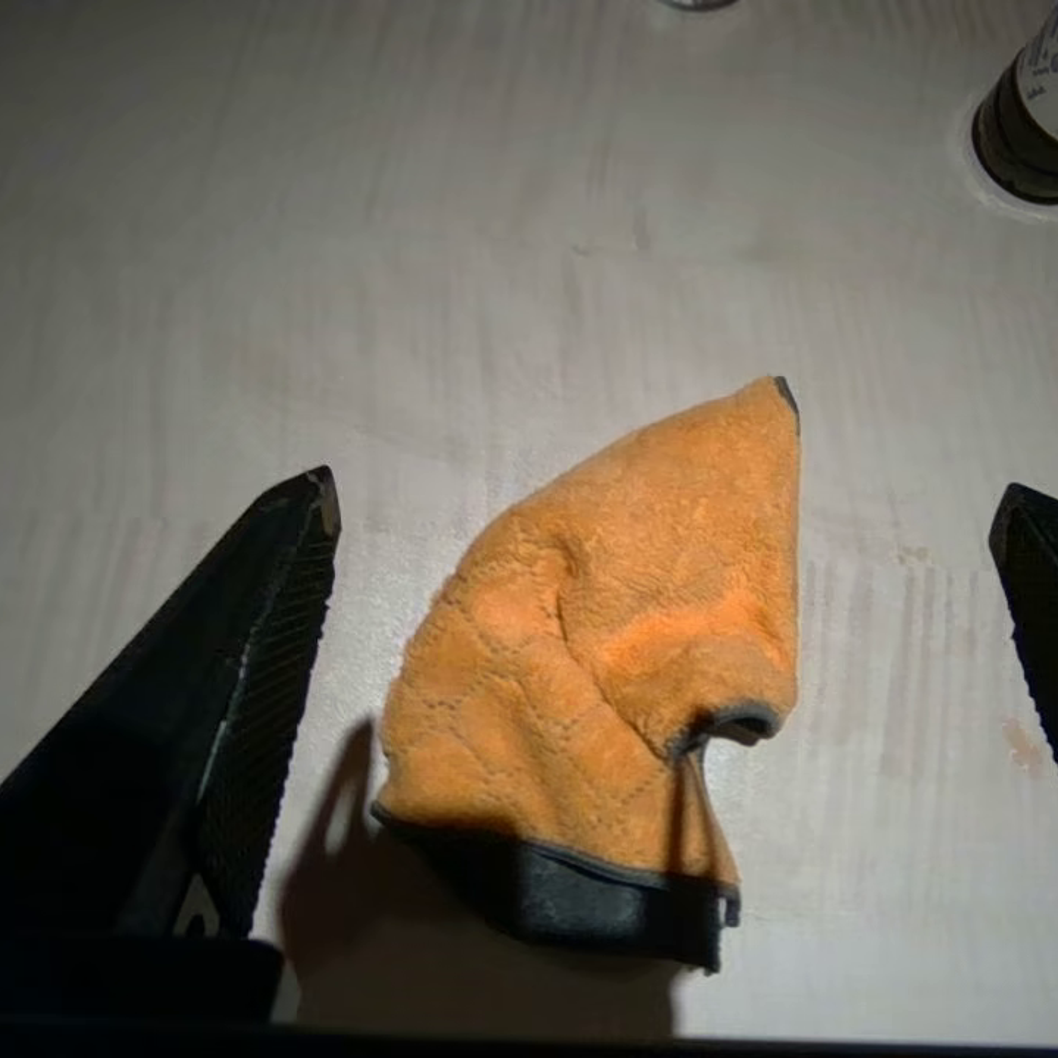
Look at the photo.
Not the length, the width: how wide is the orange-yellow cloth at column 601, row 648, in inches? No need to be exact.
approximately 5in

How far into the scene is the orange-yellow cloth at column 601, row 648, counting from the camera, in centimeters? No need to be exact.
approximately 31cm

